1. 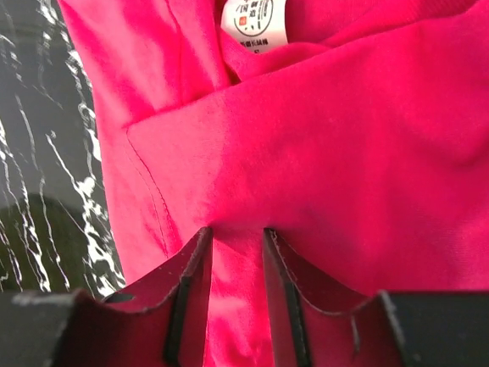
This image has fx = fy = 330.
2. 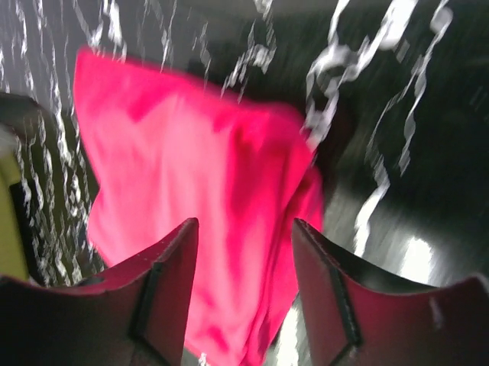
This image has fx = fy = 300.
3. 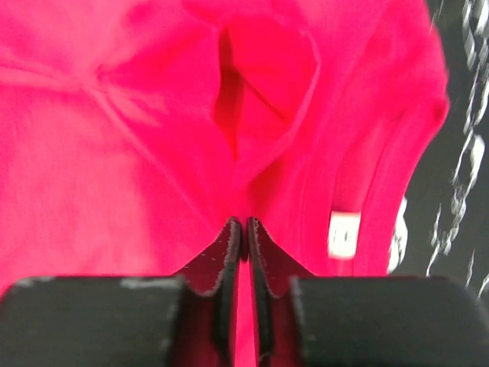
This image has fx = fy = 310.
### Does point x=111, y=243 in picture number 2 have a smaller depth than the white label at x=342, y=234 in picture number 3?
No.

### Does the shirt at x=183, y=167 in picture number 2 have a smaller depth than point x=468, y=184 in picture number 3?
Yes.

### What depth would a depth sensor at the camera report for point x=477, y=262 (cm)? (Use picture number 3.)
23.6

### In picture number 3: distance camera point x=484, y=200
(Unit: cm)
23.1

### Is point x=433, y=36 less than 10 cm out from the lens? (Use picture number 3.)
No.

